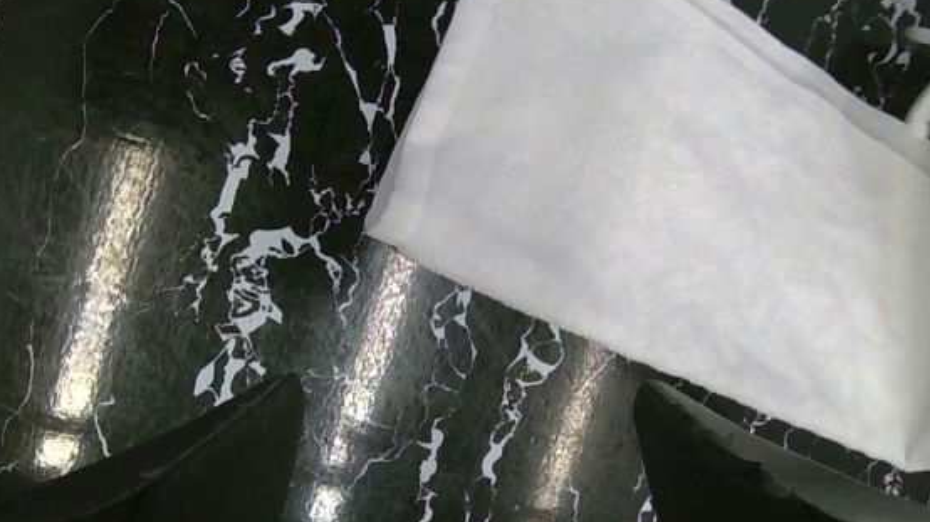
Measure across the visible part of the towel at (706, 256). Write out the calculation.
True size ≈ 18.3 cm
Opposite edges: (658, 368), (795, 54)
Size in pixels = √((795 - 658)² + (368 - 54)²) = 343 px
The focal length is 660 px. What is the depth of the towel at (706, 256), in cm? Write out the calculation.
Depth = focal length × true size / size in pixels = 660 × 18.3 / 343 = 35.2 cm
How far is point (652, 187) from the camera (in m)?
0.330
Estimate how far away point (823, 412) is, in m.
0.386
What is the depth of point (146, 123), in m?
0.262
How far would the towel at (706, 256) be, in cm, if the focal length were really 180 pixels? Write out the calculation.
Depth = focal length × true size / size in pixels = 180 × 18.3 / 343 = 9.6 cm
